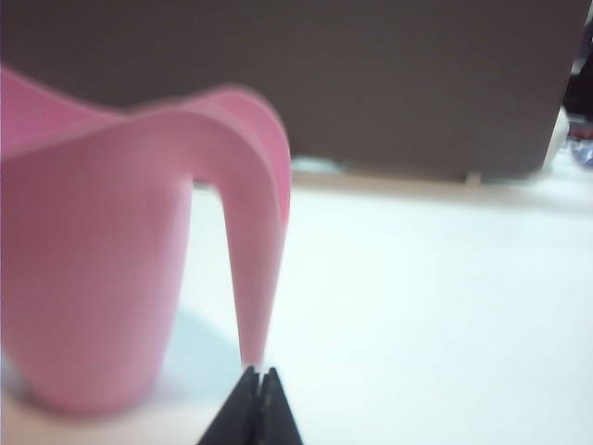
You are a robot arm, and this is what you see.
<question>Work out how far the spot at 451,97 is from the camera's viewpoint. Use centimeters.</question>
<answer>68.6 centimeters</answer>
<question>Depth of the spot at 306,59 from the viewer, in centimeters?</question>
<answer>67.6 centimeters</answer>
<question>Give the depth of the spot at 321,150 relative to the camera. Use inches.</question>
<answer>29.6 inches</answer>
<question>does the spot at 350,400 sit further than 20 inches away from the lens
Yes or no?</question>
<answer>No</answer>
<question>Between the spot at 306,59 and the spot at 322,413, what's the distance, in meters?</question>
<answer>0.548 meters</answer>
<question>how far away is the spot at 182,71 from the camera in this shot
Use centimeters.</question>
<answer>70.0 centimeters</answer>
